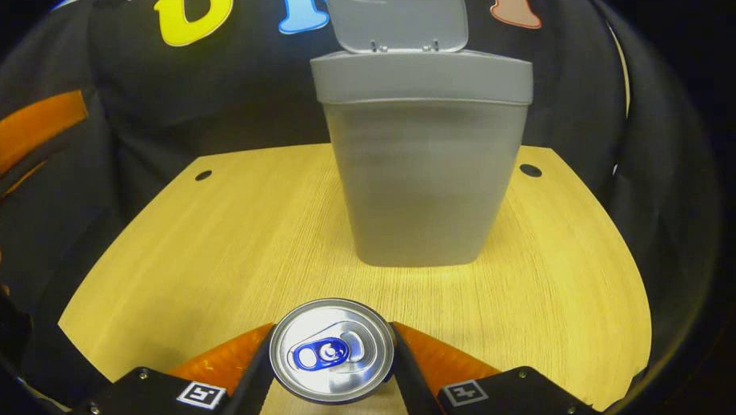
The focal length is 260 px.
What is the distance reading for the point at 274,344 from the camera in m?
0.110

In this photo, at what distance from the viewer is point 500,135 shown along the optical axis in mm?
179

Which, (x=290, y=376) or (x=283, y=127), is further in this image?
(x=283, y=127)

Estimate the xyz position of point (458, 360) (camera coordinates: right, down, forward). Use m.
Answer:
(0.046, 0.080, 0.094)

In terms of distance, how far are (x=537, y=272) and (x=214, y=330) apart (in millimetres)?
421

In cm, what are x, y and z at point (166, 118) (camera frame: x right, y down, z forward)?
(-62.9, -34.1, 58.5)

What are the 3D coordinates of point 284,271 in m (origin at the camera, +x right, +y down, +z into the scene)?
(-0.108, 0.094, 0.309)

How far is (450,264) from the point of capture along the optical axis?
0.302 meters

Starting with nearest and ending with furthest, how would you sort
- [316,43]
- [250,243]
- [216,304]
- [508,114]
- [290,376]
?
1. [290,376]
2. [508,114]
3. [216,304]
4. [250,243]
5. [316,43]

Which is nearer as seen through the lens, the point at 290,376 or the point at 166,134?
the point at 290,376

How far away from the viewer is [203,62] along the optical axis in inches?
18.34

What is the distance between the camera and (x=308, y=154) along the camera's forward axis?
0.592 metres

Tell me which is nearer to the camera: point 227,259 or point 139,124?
point 227,259

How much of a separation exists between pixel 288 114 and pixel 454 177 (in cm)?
51.8

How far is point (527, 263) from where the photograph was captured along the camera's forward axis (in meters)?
0.293

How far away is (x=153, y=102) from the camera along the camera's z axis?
1.769 ft

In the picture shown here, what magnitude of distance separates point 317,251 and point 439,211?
0.179 m

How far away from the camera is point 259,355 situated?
95 mm

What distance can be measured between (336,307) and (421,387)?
0.068 m

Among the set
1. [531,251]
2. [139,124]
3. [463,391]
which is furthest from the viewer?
[139,124]

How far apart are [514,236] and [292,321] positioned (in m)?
0.337

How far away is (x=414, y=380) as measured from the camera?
0.277 ft

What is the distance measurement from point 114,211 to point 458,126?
4.126 ft
